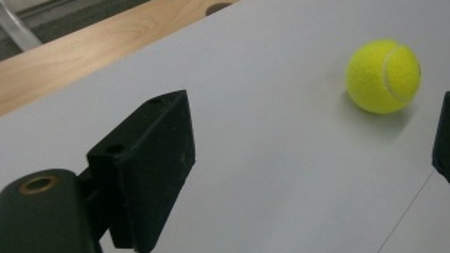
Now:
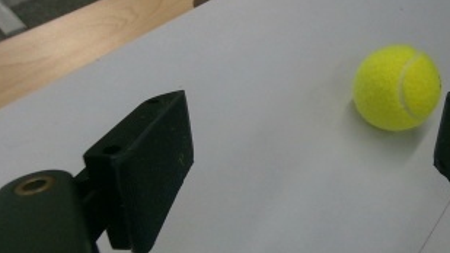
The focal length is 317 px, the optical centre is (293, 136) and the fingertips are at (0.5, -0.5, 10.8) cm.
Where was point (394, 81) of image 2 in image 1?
[379, 67]
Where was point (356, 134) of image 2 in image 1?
[349, 119]
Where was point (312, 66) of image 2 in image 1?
[310, 62]
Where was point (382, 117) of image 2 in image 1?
[371, 100]
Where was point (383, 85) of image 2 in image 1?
[370, 70]
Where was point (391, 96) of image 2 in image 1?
[376, 80]
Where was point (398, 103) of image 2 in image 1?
[383, 86]
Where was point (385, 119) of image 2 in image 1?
[373, 102]
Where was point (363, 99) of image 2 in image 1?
[353, 85]
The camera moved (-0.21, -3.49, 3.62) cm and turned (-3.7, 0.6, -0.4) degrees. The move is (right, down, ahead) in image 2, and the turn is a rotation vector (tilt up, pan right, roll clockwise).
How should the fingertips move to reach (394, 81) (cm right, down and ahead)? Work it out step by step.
In image 1: (379, 67)
Lens distortion: small
Corrected for the turn = (379, 67) rotated by (3.7, -0.6, 0.4) degrees = (377, 46)
Parallax in y = 46 - 81 = -35 px
Pixels from centre = 46 - 136 = -90 px
Depth = (focal length * move down - pixels from centre * move ahead) / parallax = (317 * (-3.49) - (-90) * 3.62) / (-35) = (-1106.33 - (-325.8)) / (-35) = -780.53 / (-35) = 22.3 cm
Right of the camera = (x - centre x) * depth / focal length = (394 - 293) * 22.3 / 317 = 7.1 cm
Down from the camera = (y - centre y) * depth / focal length = (81 - 136) * 22.3 / 317 = -3.9 cm
Offset = (right, down, depth) - fingertips = (7.1, -3.9, 22.3) - (0.5, -0.5, 10.8) = (6.6, -3.4, 11.5) cm
Between the fingers? no
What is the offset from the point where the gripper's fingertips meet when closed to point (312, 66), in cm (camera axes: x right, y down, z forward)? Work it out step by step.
In image 1: (310, 62)
Lens distortion: small
Corrected for the turn = (310, 62) rotated by (3.7, -0.6, 0.4) degrees = (308, 40)
Parallax in y = 40 - 66 = -26 px
Pixels from centre = 40 - 136 = -96 px
Depth = (focal length * move down - pixels from centre * move ahead) / parallax = (317 * (-3.49) - (-96) * 3.62) / (-26) = (-1106.33 - (-347.52)) / (-26) = -758.81 / (-26) = 29.2 cm
Right of the camera = (x - centre x) * depth / focal length = (312 - 293) * 29.2 / 317 = 1.8 cm
Down from the camera = (y - centre y) * depth / focal length = (66 - 136) * 29.2 / 317 = -6.4 cm
Offset = (right, down, depth) - fingertips = (1.8, -6.4, 29.2) - (0.5, -0.5, 10.8) = (1.3, -5.9, 18.4) cm
Between the fingers? no
